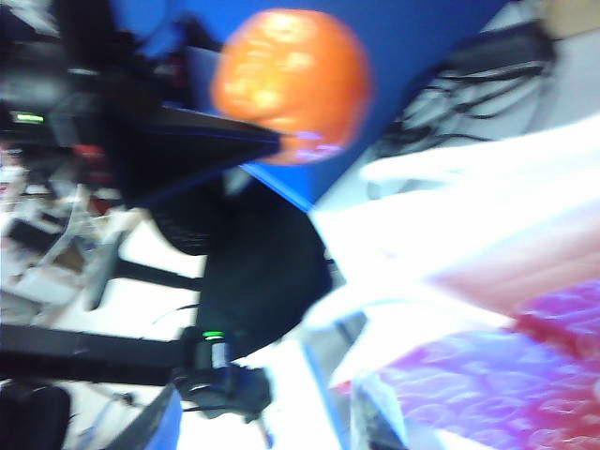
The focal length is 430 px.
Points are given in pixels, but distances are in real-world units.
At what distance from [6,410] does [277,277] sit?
59.85 inches

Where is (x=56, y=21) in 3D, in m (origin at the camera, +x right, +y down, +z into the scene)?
(-0.116, -0.095, 0.200)

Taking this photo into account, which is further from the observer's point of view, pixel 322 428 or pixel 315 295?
pixel 315 295

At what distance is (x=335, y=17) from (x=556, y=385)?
489mm

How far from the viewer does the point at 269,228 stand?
1.263 metres

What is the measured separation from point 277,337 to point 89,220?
3.525 m

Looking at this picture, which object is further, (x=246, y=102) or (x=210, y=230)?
(x=210, y=230)

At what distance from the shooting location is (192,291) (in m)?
1.392

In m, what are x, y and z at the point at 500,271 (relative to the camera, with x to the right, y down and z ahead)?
(0.065, 0.016, 0.142)

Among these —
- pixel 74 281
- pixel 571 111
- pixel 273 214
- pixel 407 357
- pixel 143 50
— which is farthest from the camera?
pixel 74 281

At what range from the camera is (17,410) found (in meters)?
1.830

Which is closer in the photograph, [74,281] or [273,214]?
[273,214]

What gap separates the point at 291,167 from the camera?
2.119 feet

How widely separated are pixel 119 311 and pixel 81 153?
319.1 centimetres

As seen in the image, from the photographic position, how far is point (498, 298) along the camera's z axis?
0.467ft

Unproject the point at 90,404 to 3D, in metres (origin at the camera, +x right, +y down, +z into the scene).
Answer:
(-1.367, 1.150, 2.723)

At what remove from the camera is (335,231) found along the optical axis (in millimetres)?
636

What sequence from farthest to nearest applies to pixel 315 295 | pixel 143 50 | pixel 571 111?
pixel 315 295 > pixel 571 111 > pixel 143 50

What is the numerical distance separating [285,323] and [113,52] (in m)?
0.923

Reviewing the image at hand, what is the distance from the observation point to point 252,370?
1.817 feet

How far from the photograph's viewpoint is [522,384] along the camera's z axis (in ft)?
0.605

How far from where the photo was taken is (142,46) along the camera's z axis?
0.816 feet

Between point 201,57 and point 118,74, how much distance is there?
0.071 metres
